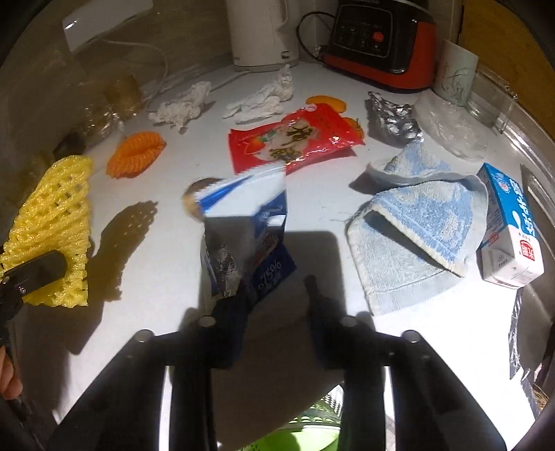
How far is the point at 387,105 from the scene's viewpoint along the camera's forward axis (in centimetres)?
23.5

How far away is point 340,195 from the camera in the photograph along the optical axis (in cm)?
16.4

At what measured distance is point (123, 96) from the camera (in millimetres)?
282

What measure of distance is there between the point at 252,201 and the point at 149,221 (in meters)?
0.12

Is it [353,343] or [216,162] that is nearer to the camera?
[353,343]

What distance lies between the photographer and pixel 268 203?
0.358 ft

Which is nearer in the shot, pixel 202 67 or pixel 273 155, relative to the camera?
pixel 273 155

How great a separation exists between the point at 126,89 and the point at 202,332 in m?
0.46

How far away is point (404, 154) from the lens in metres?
0.14

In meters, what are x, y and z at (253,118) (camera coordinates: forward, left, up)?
(0.229, 0.028, 0.130)

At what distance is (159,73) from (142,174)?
34.9 centimetres

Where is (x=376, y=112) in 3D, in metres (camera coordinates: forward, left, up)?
(0.210, -0.120, 0.139)

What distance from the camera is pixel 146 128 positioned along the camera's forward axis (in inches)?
10.89

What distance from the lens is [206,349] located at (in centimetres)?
6.4

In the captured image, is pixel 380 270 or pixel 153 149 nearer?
pixel 380 270

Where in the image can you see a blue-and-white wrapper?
(246,222)

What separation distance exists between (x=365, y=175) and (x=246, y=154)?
113 millimetres

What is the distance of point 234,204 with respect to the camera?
0.340 feet
